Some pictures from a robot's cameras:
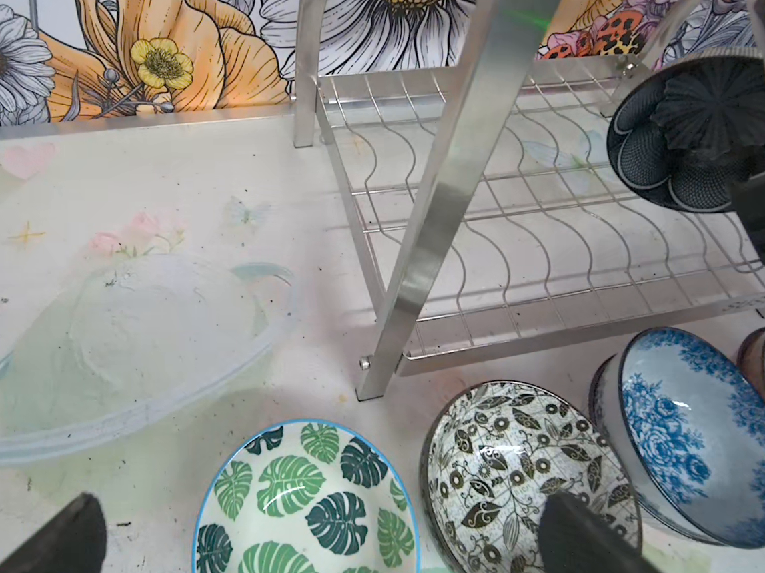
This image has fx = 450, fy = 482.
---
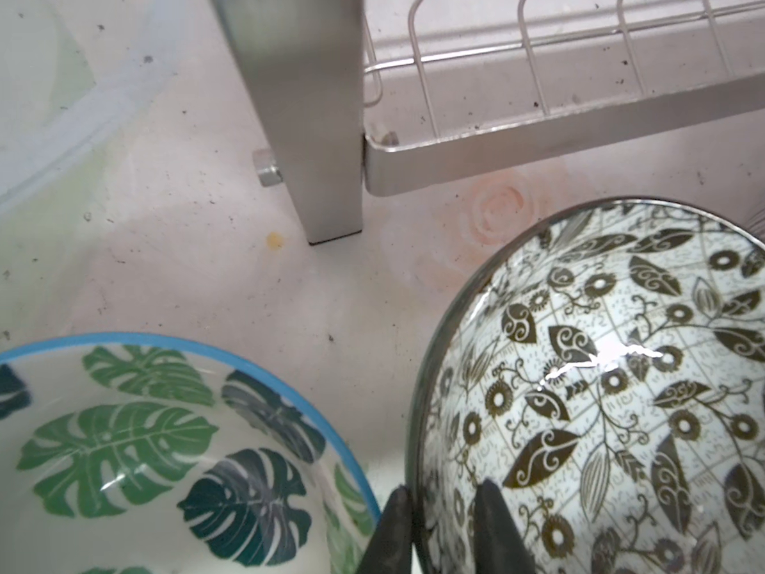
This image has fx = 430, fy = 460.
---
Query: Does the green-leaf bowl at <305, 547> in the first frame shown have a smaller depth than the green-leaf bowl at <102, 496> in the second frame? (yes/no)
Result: no
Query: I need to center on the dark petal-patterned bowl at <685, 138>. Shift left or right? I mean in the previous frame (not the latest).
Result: right
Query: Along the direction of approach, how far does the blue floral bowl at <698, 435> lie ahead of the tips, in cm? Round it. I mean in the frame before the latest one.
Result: 16 cm
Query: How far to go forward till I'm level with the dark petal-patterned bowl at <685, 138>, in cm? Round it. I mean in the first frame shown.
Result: 27 cm
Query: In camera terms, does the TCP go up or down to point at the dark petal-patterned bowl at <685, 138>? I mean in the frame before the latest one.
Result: up
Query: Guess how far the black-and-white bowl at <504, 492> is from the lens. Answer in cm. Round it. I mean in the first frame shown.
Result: 29 cm
